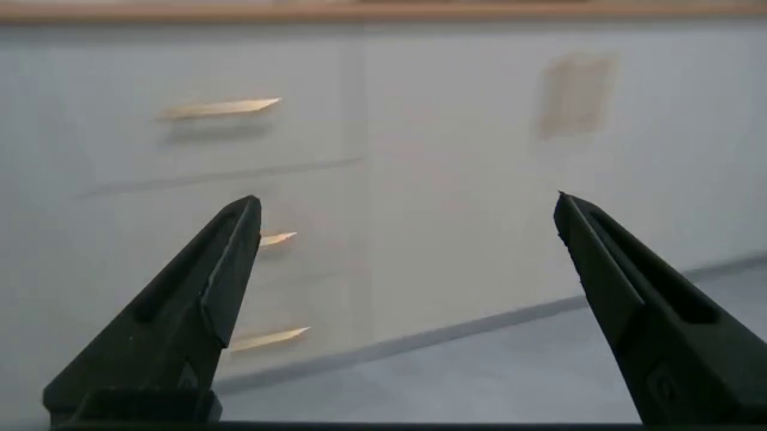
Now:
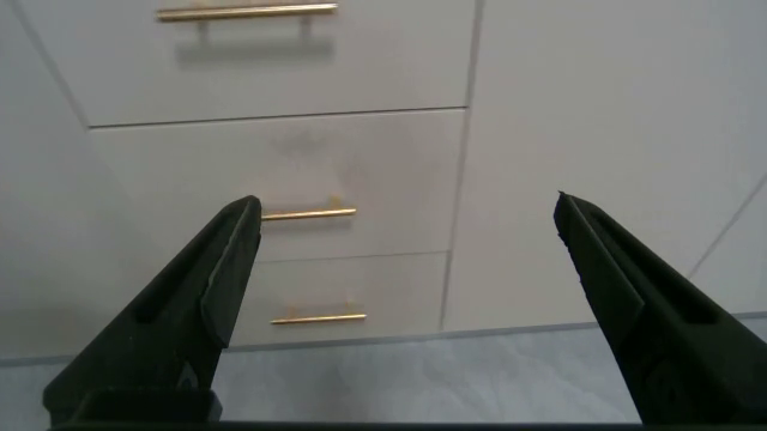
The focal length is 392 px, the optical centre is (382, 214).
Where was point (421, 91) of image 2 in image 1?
[327, 152]
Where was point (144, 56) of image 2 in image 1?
[147, 141]
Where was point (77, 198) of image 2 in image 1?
[71, 251]
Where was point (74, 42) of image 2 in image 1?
[100, 134]
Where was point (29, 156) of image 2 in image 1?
[40, 218]
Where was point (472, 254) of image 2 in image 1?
[378, 266]
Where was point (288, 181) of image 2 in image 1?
hidden
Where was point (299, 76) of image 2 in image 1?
[250, 147]
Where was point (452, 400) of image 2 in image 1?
[383, 399]
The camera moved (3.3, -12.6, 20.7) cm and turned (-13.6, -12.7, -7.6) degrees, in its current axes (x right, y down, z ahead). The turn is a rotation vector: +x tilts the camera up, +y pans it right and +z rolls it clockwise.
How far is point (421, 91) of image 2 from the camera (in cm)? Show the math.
Same point in image 1: (327, 152)
Lens distortion: small
Corrected for the turn = (327, 152) rotated by (13.6, 12.7, 7.6) degrees = (429, 50)
Disparity in y = 50 - 91 = -41 px
Pixels from centre = 50 - 214 = -164 px
Depth = (focal length * move down - pixels from centre * move ahead) / disparity = (392 * (-12.6) - (-164) * 20.7) / (-41) = (-4939.2 - (-3394.8)) / (-41) = -1544.4 / (-41) = 37.7 cm
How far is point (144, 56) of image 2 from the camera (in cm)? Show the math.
Same point in image 1: (147, 141)
Lens distortion: small
Corrected for the turn = (147, 141) rotated by (13.6, 12.7, 7.6) degrees = (256, 26)
Disparity in x = 256 - 144 = 112 px
Pixels from centre = 256 - 382 = -126 px
Depth = (focal length * move right - pixels from centre * move ahead) / disparity = (392 * 3.3 - (-126) * 20.7) / 112 = (1293.6 - (-2608.2)) / 112 = 3901.8 / 112 = 34.8 cm
